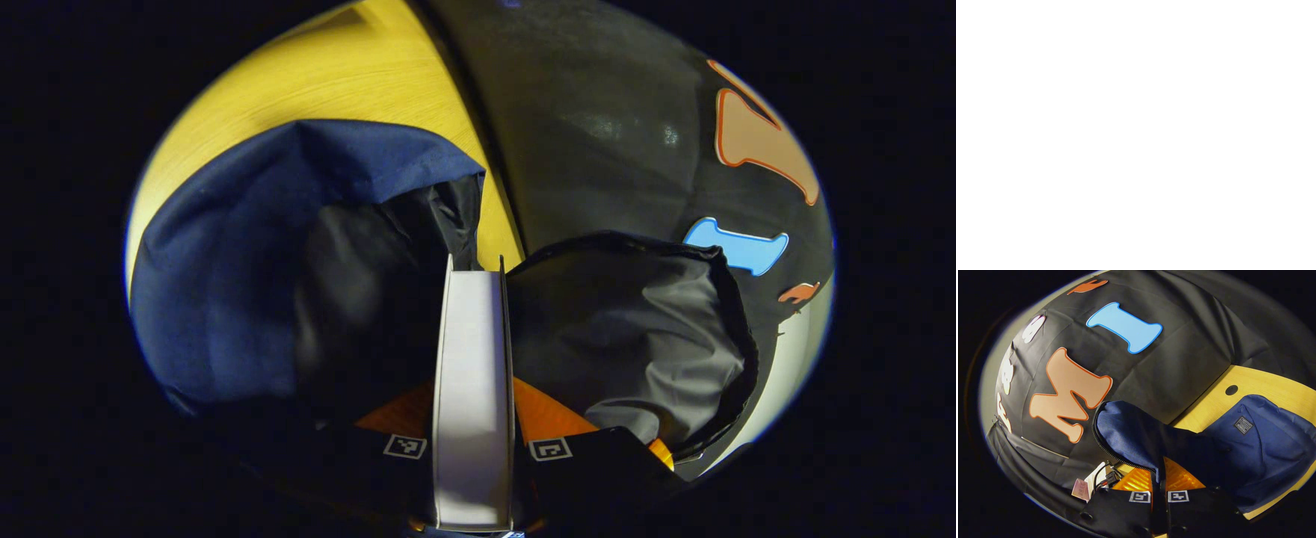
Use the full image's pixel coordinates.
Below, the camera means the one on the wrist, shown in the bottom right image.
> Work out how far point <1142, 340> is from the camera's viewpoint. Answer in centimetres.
37.2 cm.
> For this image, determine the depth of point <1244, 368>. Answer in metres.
0.337 m.
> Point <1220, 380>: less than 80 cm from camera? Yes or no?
Yes.
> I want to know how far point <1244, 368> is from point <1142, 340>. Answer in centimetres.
45.1 cm.
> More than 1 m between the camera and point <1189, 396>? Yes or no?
No.
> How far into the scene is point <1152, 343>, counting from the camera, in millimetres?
376 mm.
